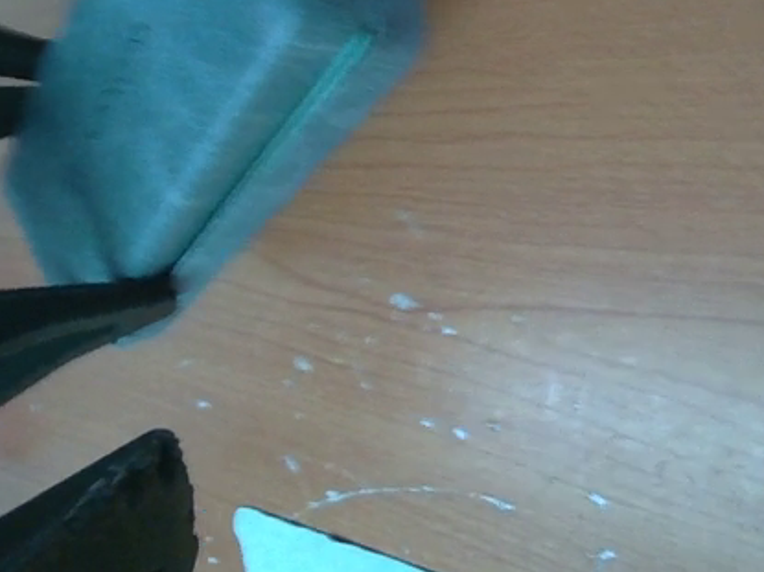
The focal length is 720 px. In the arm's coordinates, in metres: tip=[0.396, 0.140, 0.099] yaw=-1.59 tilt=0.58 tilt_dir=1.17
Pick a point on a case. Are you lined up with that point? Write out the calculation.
Case: at (214, 129)
Spot straight below the gripper: (682, 264)
Gap right in the picture ≈ -0.078 m
Gap up in the picture ≈ 0.036 m
Picture right, in the arm's axes = (cos(yaw), sin(yaw)) = (cos(-1.59), sin(-1.59)) = (-0.019, -1.000)
Picture up, in the arm's axes = (-sin(yaw), cos(yaw)) = (1.000, -0.019)
Move = gap right × picture right + gap up × picture up = -0.078 × (-0.019, -1.000) + 0.036 × (1.000, -0.019) = (0.037, 0.077) m
New position = tip + move = (0.396, 0.140) + (0.037, 0.077) = (0.433, 0.217) m
Distance to move = √(0.037² + 0.077²) = 0.085 m
Lined up (within 0.02 m)? 0.085 ≥ 0.02, so no
